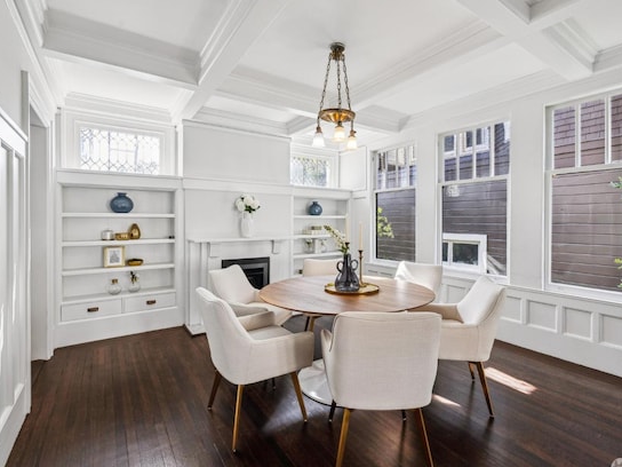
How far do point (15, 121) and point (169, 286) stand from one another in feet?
8.59

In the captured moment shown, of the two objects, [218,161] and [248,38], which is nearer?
[248,38]

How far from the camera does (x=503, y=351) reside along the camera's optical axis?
3.35 m

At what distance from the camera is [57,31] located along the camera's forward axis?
2.49 meters

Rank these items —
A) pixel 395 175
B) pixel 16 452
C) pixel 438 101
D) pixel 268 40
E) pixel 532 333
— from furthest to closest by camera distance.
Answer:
pixel 395 175, pixel 438 101, pixel 532 333, pixel 268 40, pixel 16 452

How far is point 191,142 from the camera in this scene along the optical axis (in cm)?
429

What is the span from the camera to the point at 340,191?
18.2ft

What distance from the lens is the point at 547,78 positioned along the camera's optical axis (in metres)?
3.18

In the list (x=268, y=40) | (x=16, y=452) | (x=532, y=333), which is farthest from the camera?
(x=532, y=333)

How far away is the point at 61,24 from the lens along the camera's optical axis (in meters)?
2.46

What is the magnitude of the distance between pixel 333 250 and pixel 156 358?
3.13 metres

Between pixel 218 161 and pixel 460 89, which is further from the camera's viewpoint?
pixel 218 161

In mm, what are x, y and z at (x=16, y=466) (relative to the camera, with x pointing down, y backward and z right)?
(1252, -1855, -1580)

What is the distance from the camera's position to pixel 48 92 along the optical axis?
3.12 m

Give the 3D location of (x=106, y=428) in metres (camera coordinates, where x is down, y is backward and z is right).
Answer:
(1.25, -2.19, -1.30)

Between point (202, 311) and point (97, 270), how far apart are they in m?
2.28

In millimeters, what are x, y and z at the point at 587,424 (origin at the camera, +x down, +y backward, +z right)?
(1250, -2132, 1815)

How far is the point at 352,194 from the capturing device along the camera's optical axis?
5.66 meters

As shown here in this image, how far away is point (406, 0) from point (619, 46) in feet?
6.51

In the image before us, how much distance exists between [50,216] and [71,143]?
1048 mm

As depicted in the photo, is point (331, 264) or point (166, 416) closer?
point (166, 416)

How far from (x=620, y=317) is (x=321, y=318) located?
309 cm

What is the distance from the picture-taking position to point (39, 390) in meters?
2.68
